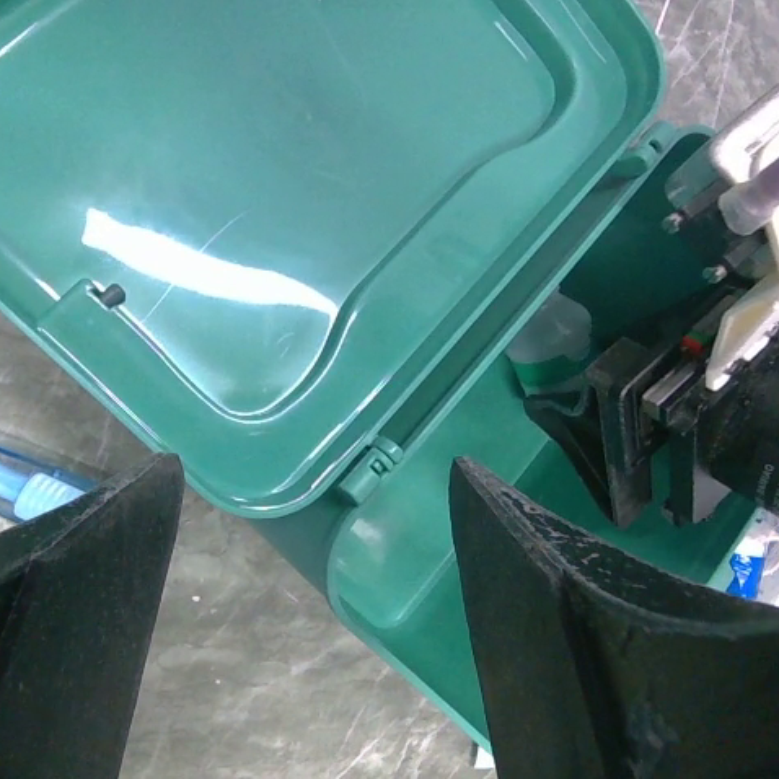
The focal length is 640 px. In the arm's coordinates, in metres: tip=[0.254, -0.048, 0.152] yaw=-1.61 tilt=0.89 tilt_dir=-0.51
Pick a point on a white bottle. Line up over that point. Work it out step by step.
White bottle: at (548, 354)
Spot straight below the gripper: (287, 448)
Error right in the picture ≈ 0.171 m
Error up in the picture ≈ 0.020 m
Picture right, in the arm's axes = (cos(yaw), sin(yaw)) = (cos(-1.61), sin(-1.61)) = (-0.039, -0.999)
Picture up, in the arm's axes = (-sin(yaw), cos(yaw)) = (0.999, -0.039)
Move = error right × picture right + error up × picture up = 0.171 × (-0.039, -0.999) + 0.020 × (0.999, -0.039) = (0.013, -0.172) m
Target = tip + move = (0.254, -0.048) + (0.013, -0.172) = (0.267, -0.220) m
Distance to move = √(0.013² + (-0.172)²) = 0.172 m
Lined up before moving (within 0.02 m)? 0.172 ≥ 0.02, so no
